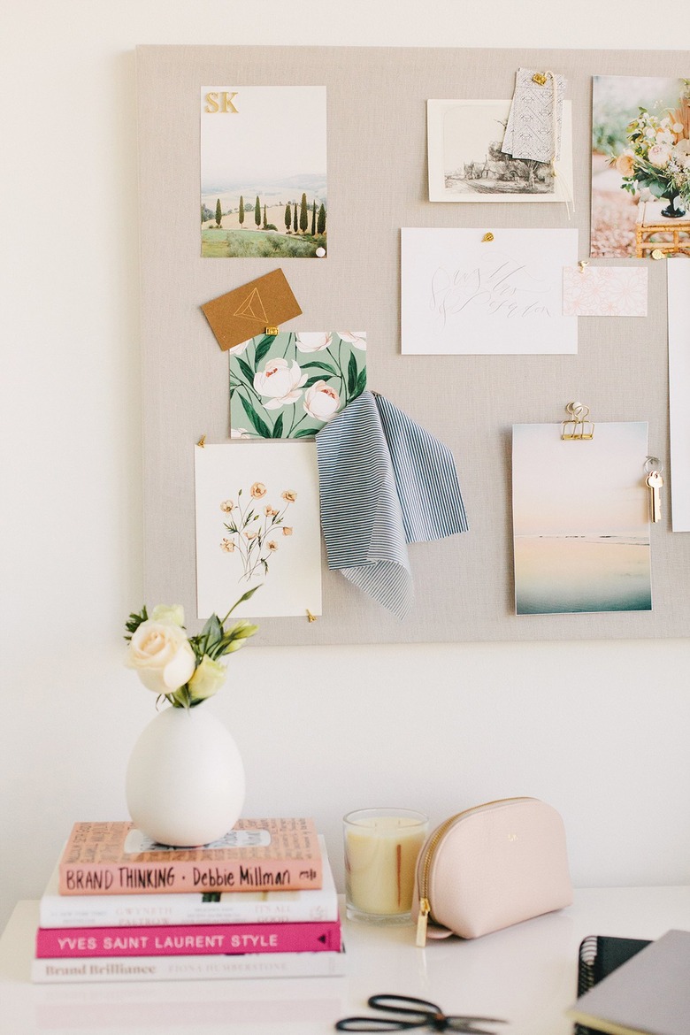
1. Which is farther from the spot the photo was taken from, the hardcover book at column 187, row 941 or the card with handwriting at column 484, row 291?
The card with handwriting
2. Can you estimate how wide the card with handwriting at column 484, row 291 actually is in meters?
0.16 metres
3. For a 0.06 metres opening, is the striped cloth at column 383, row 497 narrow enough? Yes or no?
No
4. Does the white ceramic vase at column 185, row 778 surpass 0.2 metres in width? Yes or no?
No
